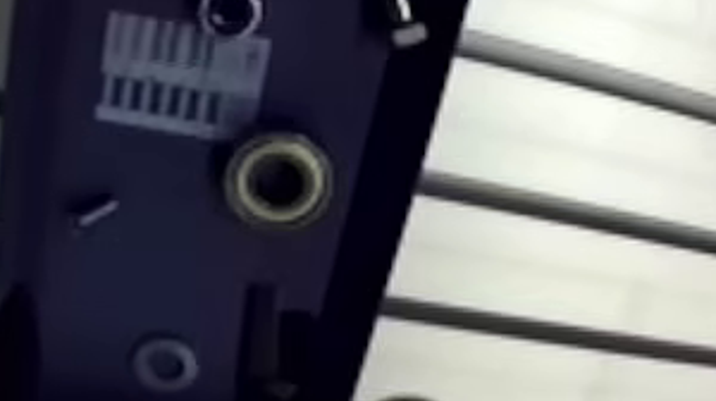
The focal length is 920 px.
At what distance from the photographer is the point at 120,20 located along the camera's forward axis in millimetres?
269

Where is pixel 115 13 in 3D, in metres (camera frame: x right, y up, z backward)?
(-0.073, 0.057, -0.268)

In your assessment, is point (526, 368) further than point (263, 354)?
Yes

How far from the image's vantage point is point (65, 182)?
290mm

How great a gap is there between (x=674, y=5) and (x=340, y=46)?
0.375ft

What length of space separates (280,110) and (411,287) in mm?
85

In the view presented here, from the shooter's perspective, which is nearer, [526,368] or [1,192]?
[1,192]

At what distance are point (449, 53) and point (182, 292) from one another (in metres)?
0.125

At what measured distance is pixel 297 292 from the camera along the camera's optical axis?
12.39 inches

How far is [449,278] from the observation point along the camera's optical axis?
12.91 inches

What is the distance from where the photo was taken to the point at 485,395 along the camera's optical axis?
0.353 meters

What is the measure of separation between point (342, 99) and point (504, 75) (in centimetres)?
5.5

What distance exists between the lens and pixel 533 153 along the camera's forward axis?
1.016ft

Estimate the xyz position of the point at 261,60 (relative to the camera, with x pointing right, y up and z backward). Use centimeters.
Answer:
(-2.9, 4.3, -27.9)

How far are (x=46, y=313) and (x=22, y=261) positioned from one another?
0.026 metres

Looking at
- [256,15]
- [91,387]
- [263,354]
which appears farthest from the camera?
[91,387]

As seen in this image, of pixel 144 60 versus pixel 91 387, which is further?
pixel 91 387

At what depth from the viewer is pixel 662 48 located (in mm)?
297

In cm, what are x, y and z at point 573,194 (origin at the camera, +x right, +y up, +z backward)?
(7.6, 0.2, -31.8)

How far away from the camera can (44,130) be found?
0.915 ft

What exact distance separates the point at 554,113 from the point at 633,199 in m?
0.047

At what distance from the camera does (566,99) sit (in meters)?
0.302

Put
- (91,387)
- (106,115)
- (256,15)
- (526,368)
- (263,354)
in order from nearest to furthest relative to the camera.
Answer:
(263,354) < (256,15) < (106,115) < (91,387) < (526,368)
